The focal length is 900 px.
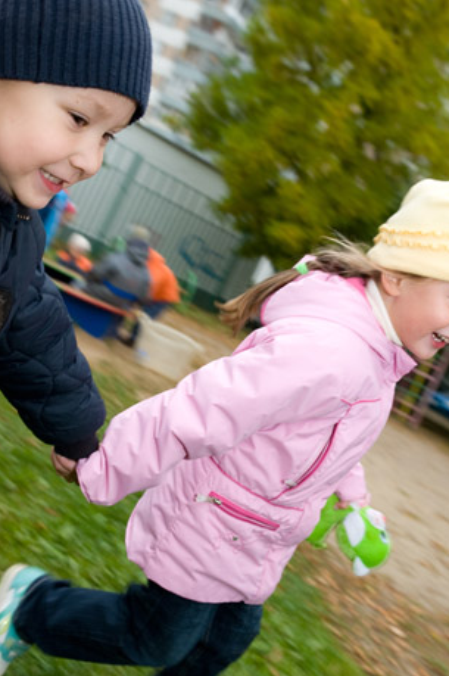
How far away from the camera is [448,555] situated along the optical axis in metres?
7.99

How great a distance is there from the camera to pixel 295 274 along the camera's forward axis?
106 inches

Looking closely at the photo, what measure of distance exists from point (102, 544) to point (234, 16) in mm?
57283

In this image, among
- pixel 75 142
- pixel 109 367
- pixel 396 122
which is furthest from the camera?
pixel 396 122

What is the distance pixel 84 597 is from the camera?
270 centimetres

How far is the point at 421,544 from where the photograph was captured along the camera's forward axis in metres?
8.00

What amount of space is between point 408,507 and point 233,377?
744 centimetres

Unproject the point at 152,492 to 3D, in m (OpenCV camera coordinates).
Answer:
(-0.21, 0.45, 2.60)

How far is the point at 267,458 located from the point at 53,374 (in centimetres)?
66

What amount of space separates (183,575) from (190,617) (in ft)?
0.50

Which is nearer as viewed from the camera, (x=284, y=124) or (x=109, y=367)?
(x=109, y=367)

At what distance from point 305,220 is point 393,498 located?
10.3 m

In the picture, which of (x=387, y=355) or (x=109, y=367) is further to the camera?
(x=109, y=367)

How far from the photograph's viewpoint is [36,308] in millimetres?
2467

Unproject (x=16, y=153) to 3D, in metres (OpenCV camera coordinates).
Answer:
(-0.44, -0.39, 1.94)

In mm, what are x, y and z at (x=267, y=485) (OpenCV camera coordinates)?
(115, 397, 2418)

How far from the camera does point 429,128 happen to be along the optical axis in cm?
1828

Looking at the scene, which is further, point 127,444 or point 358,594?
point 358,594

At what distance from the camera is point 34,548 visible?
157 inches

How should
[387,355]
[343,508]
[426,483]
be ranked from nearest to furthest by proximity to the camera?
[387,355] < [343,508] < [426,483]

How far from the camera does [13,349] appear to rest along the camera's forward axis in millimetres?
2481

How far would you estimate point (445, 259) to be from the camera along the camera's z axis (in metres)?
2.64

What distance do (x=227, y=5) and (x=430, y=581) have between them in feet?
184
